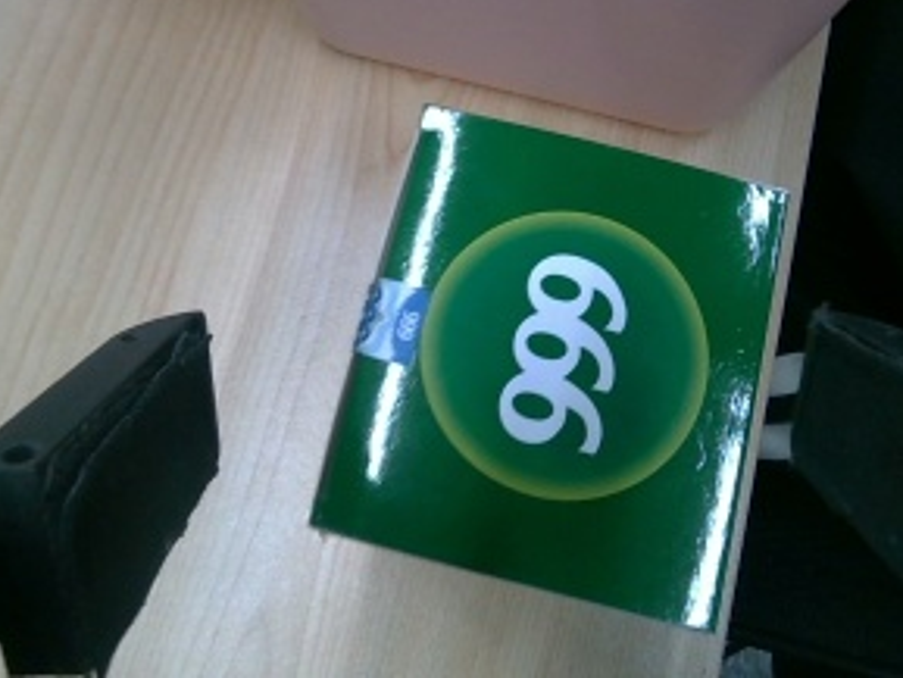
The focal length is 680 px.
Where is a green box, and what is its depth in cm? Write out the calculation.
Location: (538, 451)
Edge pixels: (511, 581), (620, 151)
Apparent span = sqrt((620 - 511)^2 + (581 - 151)^2) = 444 px
True span: about 8.6 cm
Depth = focal length * true span / apparent span = 680 * 8.6 / 444 = 13.2 cm
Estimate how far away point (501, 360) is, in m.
0.13
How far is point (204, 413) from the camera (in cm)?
9.0
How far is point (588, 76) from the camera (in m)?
0.20
